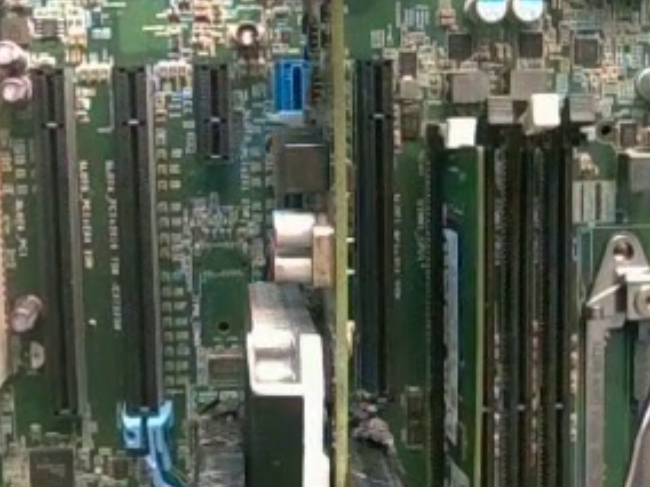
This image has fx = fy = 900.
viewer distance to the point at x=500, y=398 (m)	0.250
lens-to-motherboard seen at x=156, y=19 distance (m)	0.225
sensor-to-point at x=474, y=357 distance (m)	0.218
